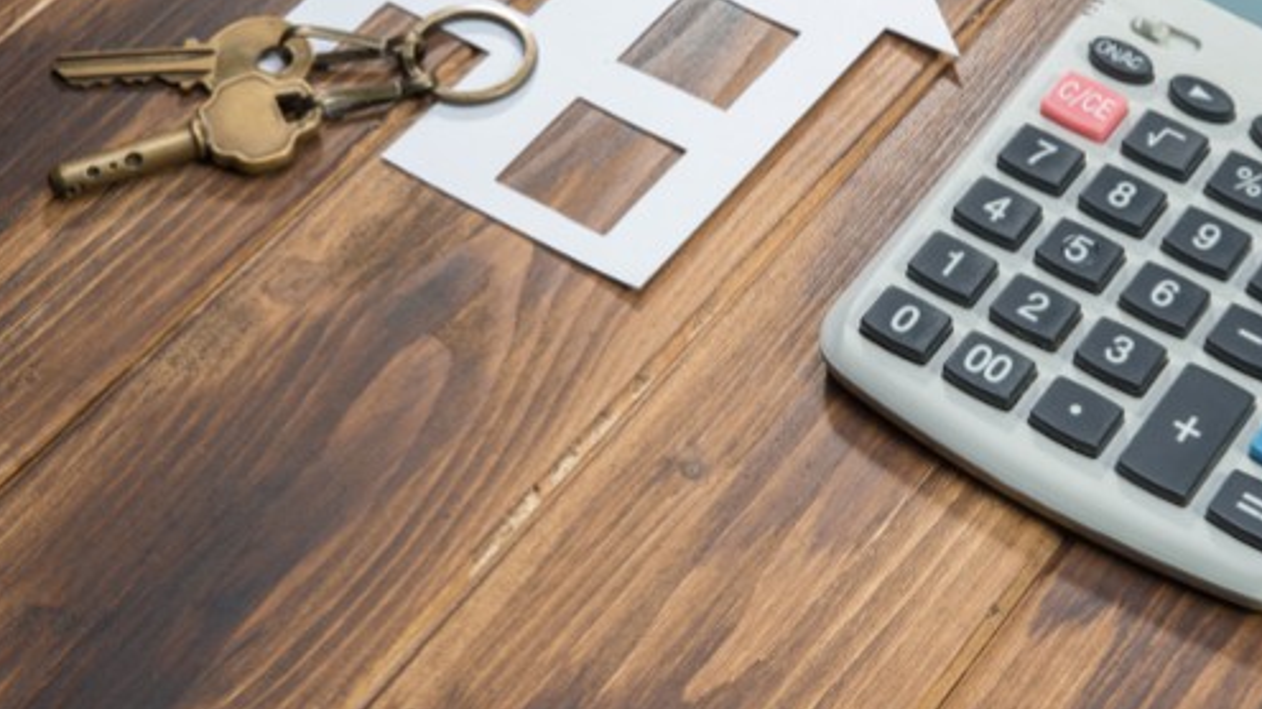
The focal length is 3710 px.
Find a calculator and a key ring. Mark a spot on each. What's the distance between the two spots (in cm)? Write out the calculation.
Calculator: at (1258, 207), depth ≈ 72.1 cm
Key ring: at (460, 95), depth ≈ 75.5 cm
Difference across the image ≈ 16.0 cm
Depth difference = 75.5 - 72.1 = 3.4 cm
Total distance = √(difference across the image² + depth difference²) = √(16.0² + 3.4²) = 16.4 cm
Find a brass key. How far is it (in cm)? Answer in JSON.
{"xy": [212, 136], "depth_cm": 74.2}
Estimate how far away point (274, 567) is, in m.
0.69
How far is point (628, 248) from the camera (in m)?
0.73
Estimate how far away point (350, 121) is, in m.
0.76
